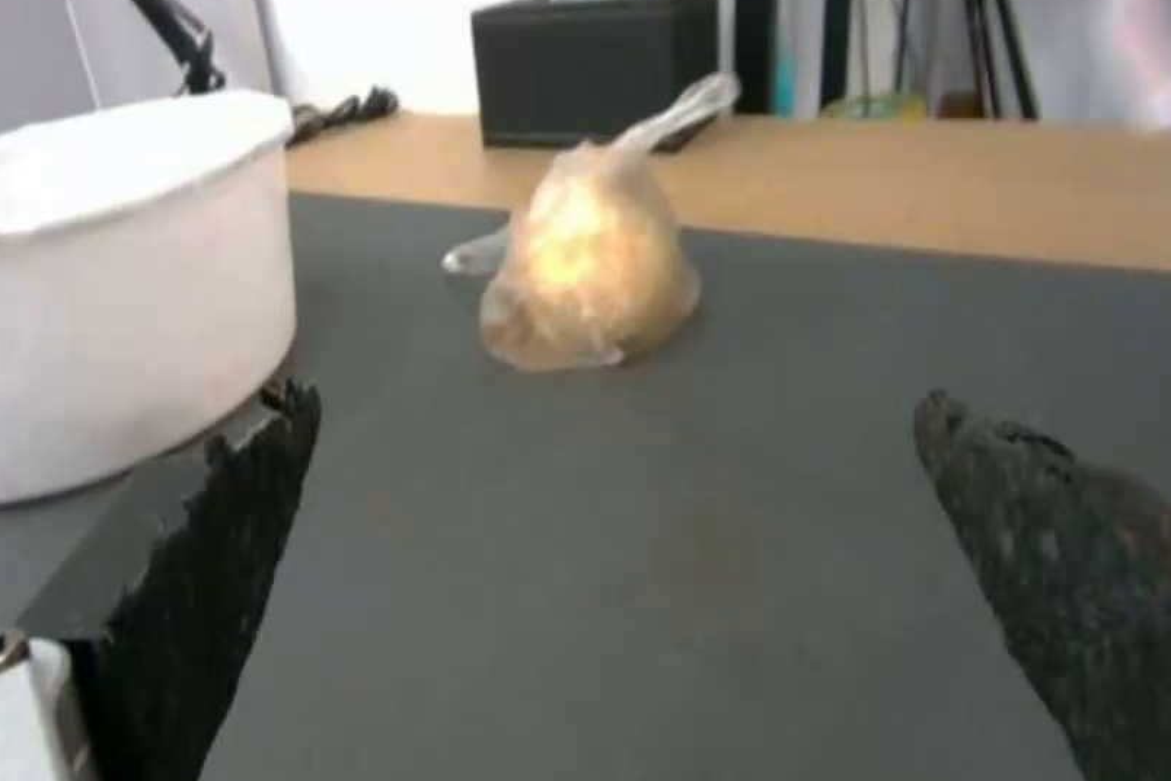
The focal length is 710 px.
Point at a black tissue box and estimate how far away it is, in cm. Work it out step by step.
Pixel: (596, 61)
Edge pixels: (476, 79), (718, 52)
Size in pixels = sqrt((718 - 476)**2 + (79 - 52)**2) = 244 px
True size ~ 22.7 cm
Depth = focal length * true size / size in pixels = 710 * 22.7 / 244 = 66.1 cm
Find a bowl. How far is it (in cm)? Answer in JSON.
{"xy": [72, 280], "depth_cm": 27.2}
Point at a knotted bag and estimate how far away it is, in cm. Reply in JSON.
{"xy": [592, 258], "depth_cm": 34.1}
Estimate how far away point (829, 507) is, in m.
0.27
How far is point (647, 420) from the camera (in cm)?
32.4
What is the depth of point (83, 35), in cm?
106.3
